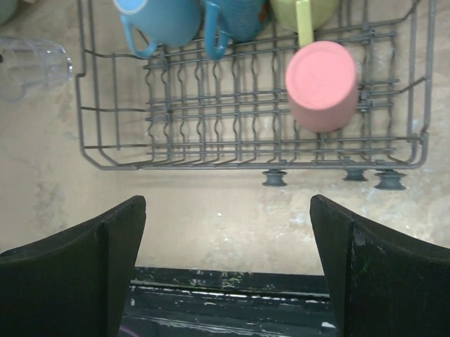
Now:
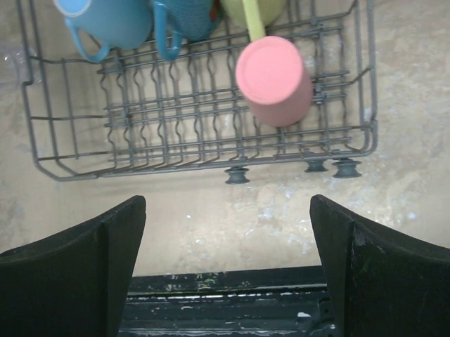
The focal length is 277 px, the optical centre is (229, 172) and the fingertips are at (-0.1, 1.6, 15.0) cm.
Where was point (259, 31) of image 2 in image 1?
[309, 34]
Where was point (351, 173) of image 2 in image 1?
[394, 185]
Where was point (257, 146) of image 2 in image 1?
[295, 150]
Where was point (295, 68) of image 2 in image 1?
[348, 74]
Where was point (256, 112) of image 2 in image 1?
[298, 116]
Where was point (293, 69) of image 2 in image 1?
[346, 75]
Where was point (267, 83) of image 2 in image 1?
[317, 88]
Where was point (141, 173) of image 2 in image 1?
[179, 168]
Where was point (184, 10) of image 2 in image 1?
[235, 11]
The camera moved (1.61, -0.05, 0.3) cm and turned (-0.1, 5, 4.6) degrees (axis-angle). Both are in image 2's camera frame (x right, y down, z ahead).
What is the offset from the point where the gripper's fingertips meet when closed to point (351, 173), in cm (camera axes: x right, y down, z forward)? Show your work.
Match in image 1: (394, 185)
Lens distortion: small, but the point shifts too little to triangulate reliably
Depth by eye ≈ 28.5 cm
Right of the camera = (x − centre x) × depth / focal length = (351 − 229) × 28.5 / 277 = 12.6 cm
Down from the camera = (y − centre y) × depth / focal length = (173 − 172) × 28.5 / 277 = 0.1 cm
From the fingertips = (right, down, depth) − fingertips = (12.6, 0.1, 28.5) − (-0.1, 1.6, 15.0) = (12.7, -1.5, 13.5) cm
Between the fingers? no
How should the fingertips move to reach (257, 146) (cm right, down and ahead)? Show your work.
Match in image 1: (295, 150)
Lens distortion: small
Corrected for the turn = (295, 150) rotated by (0.1, -5, -4.6) degrees = (268, 146)
Parallax in x = 268 − 257 = 11 px
Pixels from centre = 268 − 229 = 39 px
Depth = (focal length × move right − pixels from centre × move ahead) / parallax = (277 × 1.61 − 39 × 0.3) / 11 = (445.97 − 11.7) / 11 = 434.27 / 11 = 39.5 cm
Right of the camera = (x − centre x) × depth / focal length = (257 − 229) × 39.5 / 277 = 4.0 cm
Down from the camera = (y − centre y) × depth / focal length = (146 − 172) × 39.5 / 277 = -3.7 cm
From the fingertips = (right, down, depth) − fingertips = (4.0, -3.7, 39.5) − (-0.1, 1.6, 15.0) = (4.1, -5.3, 24.5) cm
Between the fingers? no
